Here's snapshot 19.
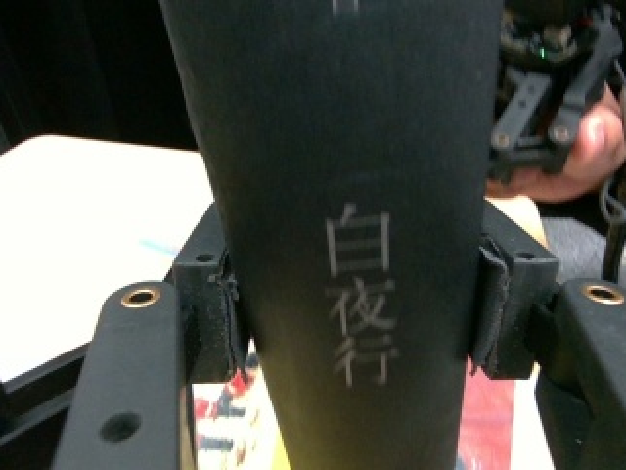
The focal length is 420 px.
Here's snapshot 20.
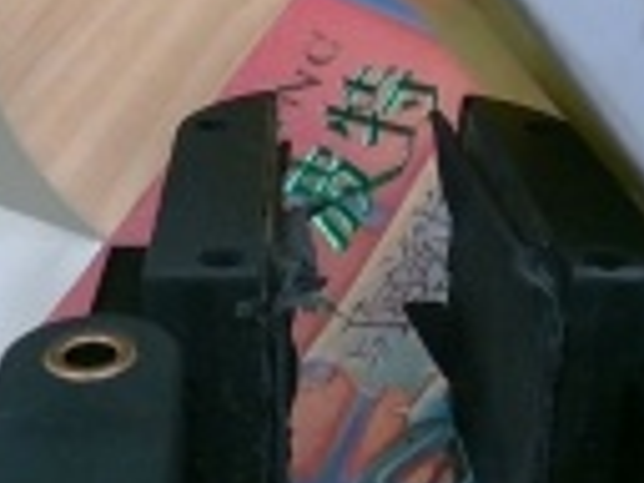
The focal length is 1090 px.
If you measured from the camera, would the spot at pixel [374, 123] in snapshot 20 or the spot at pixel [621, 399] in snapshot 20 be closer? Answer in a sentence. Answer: Between the spot at pixel [374, 123] in snapshot 20 and the spot at pixel [621, 399] in snapshot 20, the one that comes first in depth is the spot at pixel [621, 399] in snapshot 20.
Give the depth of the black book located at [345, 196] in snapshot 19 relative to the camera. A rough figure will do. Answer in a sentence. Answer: The black book located at [345, 196] in snapshot 19 is at a depth of 61 millimetres.
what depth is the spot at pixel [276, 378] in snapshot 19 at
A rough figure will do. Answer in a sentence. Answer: The scene depth at the spot at pixel [276, 378] in snapshot 19 is 85 millimetres.
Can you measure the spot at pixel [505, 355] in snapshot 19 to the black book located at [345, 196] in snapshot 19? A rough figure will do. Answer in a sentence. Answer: The vector from the spot at pixel [505, 355] in snapshot 19 to the black book located at [345, 196] in snapshot 19 has a length of 50 millimetres.
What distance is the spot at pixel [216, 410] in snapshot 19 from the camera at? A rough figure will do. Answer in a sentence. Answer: The spot at pixel [216, 410] in snapshot 19 lies at roughly 199 millimetres from the camera.
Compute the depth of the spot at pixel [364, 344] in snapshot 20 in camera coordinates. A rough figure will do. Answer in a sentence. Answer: Seen from the camera, the spot at pixel [364, 344] in snapshot 20 lies at a depth of 227 millimetres.
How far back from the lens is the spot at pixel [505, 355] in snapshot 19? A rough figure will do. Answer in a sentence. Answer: From where the picture was taken, the spot at pixel [505, 355] in snapshot 19 is about 84 millimetres away.
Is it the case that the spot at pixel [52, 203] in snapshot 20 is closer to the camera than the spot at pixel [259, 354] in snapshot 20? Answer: no
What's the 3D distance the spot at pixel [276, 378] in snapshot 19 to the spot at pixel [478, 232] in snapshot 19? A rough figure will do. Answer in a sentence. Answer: From the spot at pixel [276, 378] in snapshot 19 to the spot at pixel [478, 232] in snapshot 19 it is 48 millimetres.
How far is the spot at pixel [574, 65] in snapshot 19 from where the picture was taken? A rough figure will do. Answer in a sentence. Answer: The spot at pixel [574, 65] in snapshot 19 is at a depth of 184 millimetres.
